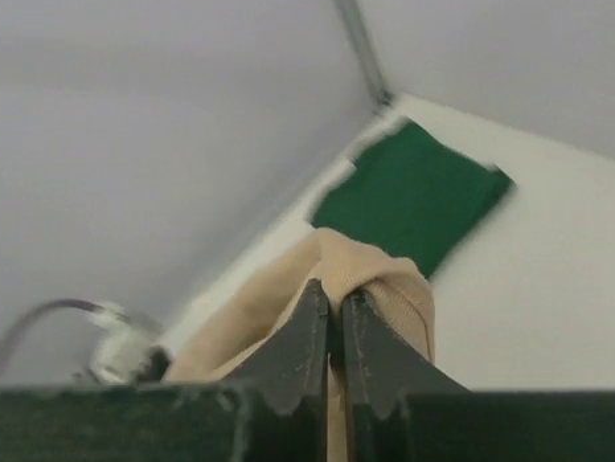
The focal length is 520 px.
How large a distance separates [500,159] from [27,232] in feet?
2.290

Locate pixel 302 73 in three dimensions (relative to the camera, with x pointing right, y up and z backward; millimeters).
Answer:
(-8, 269, -883)

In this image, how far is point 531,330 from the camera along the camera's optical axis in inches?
24.32

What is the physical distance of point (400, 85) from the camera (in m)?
0.972

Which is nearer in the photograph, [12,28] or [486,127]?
[12,28]

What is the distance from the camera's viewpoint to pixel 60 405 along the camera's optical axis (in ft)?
0.113

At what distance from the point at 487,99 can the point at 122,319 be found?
66.4 cm

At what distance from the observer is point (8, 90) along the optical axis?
24.56 inches

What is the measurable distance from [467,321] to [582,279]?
154 millimetres

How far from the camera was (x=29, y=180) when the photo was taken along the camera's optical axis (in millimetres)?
685

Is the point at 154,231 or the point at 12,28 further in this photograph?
the point at 154,231

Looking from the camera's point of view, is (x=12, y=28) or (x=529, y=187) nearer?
(x=12, y=28)

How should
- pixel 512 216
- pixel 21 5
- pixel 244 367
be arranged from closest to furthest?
1. pixel 244 367
2. pixel 21 5
3. pixel 512 216

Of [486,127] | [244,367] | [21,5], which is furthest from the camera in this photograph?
[486,127]

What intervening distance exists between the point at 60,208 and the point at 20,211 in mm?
48

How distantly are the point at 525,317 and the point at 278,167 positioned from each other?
505mm

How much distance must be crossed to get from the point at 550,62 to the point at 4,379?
0.905 m

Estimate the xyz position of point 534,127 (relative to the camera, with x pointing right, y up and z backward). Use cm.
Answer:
(36.1, 16.3, -79.0)

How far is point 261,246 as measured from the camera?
0.884 meters

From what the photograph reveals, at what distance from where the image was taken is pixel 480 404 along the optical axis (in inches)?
1.26

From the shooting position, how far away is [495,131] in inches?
33.12

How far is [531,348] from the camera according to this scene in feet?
1.982

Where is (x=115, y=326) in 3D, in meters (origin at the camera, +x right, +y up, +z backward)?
(-0.152, -0.076, -0.420)
